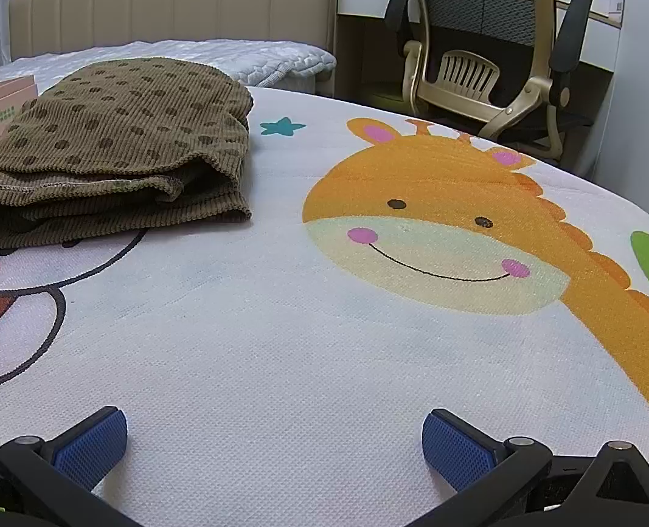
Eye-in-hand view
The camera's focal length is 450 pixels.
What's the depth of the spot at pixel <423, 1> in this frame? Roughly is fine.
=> About 1.15 metres.
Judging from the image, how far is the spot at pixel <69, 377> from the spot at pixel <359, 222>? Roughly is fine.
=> The distance is about 0.18 metres.
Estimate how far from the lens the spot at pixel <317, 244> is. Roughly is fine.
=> I'd say 0.25 metres.
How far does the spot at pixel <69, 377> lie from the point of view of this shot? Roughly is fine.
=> Close to 0.15 metres.
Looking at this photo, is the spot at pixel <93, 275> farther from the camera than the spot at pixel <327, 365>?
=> yes
